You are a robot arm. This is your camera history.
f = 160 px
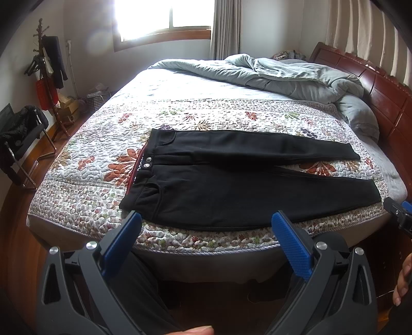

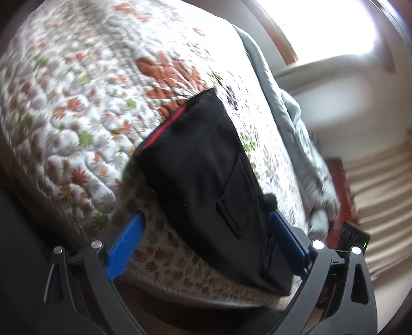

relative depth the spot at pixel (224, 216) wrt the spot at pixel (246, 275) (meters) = -0.03
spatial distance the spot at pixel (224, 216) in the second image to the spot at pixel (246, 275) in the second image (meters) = 0.13
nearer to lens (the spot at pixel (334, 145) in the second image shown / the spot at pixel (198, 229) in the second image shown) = spot at pixel (198, 229) in the second image shown
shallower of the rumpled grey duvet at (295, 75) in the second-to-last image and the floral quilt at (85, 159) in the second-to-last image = floral quilt
